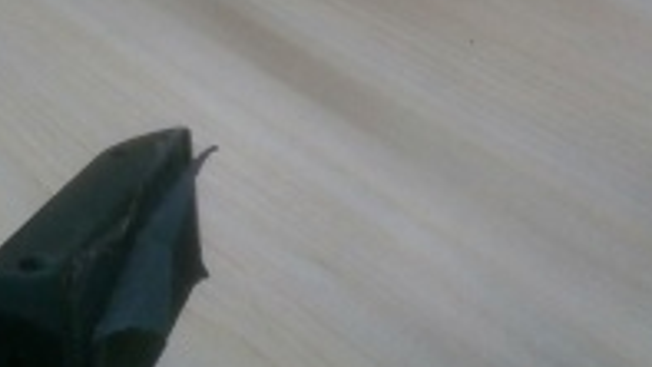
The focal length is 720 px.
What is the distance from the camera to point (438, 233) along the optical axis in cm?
14.7

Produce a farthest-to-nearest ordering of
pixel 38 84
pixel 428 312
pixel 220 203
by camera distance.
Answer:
1. pixel 38 84
2. pixel 220 203
3. pixel 428 312

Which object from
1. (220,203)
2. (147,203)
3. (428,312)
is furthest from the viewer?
(220,203)

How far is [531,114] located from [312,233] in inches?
2.16

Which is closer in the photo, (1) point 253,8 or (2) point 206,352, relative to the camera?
(2) point 206,352

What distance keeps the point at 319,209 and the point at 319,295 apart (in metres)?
0.019

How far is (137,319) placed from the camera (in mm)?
75

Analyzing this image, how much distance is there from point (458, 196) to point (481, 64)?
0.116 ft

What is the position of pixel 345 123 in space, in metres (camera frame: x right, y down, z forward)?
(0.005, -0.014, 0.164)

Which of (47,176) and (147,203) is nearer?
(147,203)

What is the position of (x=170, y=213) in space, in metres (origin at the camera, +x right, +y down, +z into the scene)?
(-0.018, 0.003, 0.088)

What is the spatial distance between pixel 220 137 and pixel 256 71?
0.064 ft

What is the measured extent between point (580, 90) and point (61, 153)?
0.120m

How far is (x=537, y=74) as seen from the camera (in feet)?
0.529

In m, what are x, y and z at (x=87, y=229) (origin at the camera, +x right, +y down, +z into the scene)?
(-0.023, 0.004, 0.073)

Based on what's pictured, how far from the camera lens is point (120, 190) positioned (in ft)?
0.266

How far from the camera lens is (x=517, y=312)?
0.136m

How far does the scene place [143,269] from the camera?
80 millimetres

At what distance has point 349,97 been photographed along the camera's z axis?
0.167 metres

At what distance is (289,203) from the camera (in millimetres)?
156

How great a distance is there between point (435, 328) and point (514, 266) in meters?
0.020

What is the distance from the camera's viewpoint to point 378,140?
16.0cm
